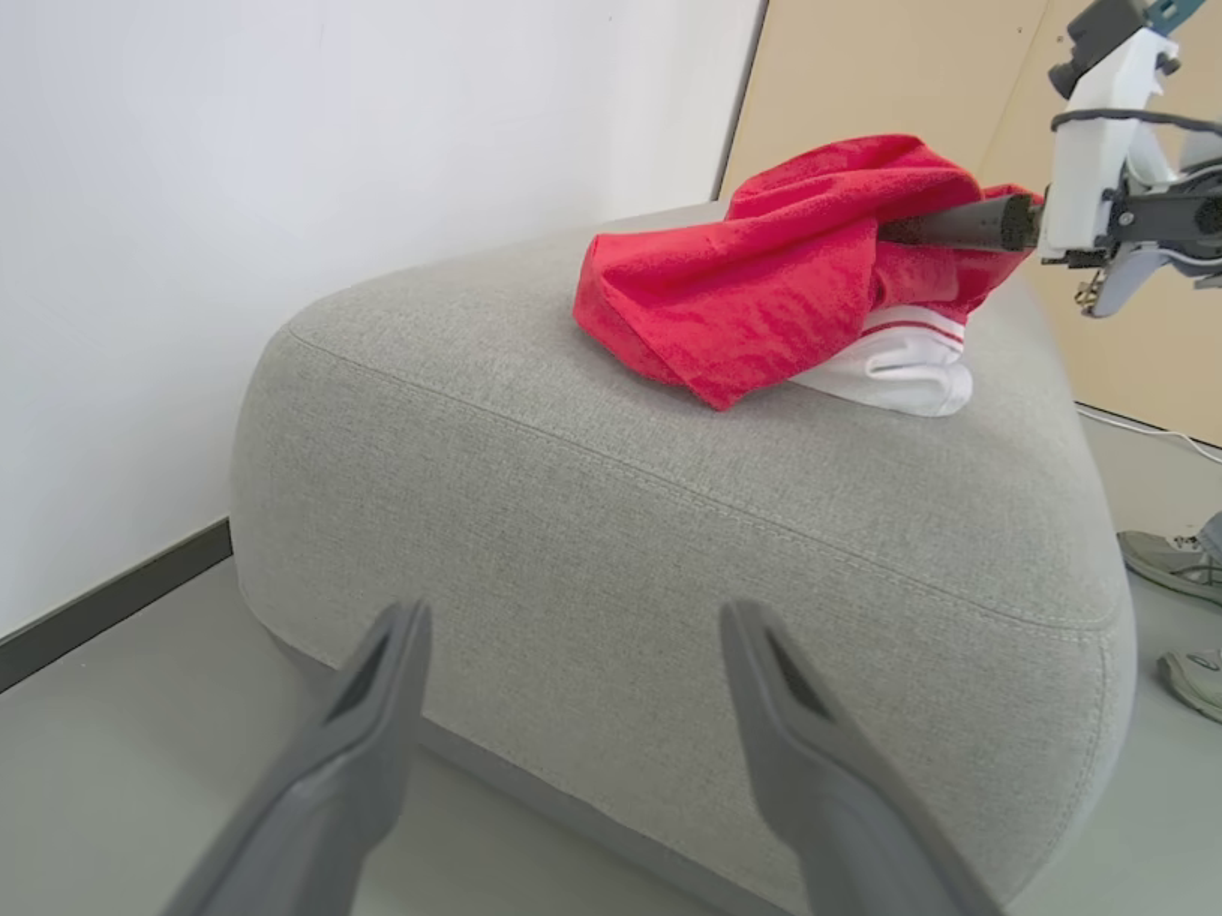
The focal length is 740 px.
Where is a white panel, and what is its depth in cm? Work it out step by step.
Location: (898, 369)
Edge pixels: (877, 406), (900, 305)
Size in pixels = √((900 - 877)² + (406 - 305)²) = 104 px
Real size ≈ 5.5 cm
Depth = focal length × real size / size in pixels = 740 × 5.5 / 104 = 39.1 cm
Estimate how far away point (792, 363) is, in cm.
36.9
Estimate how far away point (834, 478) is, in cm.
35.9
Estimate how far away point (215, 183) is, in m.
0.581
